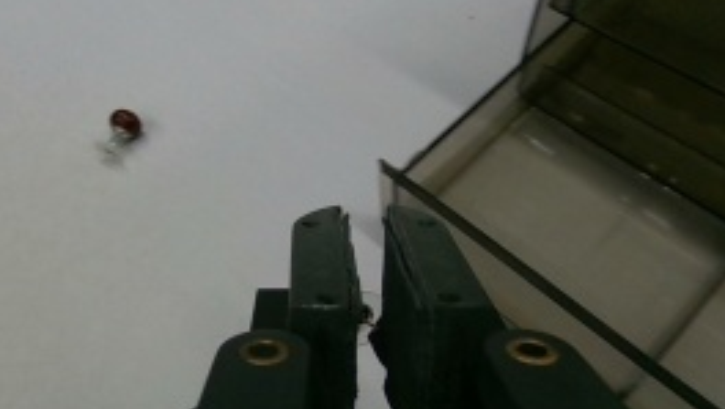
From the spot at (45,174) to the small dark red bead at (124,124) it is 3.3 cm.
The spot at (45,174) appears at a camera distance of 19.7 cm.
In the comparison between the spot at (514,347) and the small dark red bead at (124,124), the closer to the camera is the spot at (514,347).
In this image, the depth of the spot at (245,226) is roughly 18.3 cm.
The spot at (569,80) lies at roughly 18.8 cm from the camera.
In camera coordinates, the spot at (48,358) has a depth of 16.0 cm.
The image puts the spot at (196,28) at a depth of 23.5 cm.
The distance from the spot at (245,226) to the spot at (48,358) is 6.8 cm.
